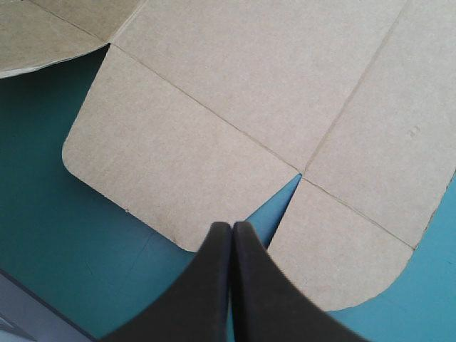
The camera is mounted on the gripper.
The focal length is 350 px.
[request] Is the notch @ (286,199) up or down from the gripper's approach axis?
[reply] down
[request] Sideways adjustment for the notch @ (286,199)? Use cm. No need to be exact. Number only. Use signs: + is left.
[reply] -4
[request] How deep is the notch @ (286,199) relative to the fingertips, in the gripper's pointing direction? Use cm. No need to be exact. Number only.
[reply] 12
